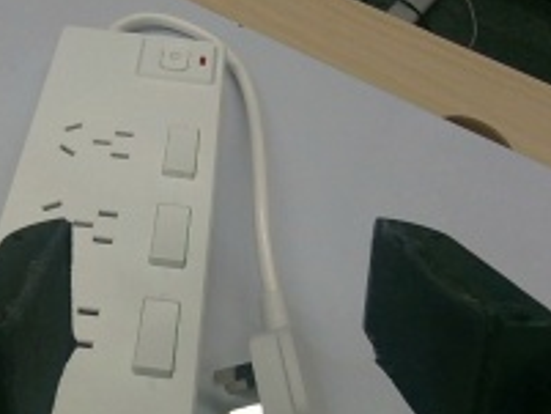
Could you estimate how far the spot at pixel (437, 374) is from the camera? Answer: 0.08 metres
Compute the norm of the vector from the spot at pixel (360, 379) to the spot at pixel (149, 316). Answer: 0.09 metres
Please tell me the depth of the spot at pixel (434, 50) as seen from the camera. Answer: 0.42 metres
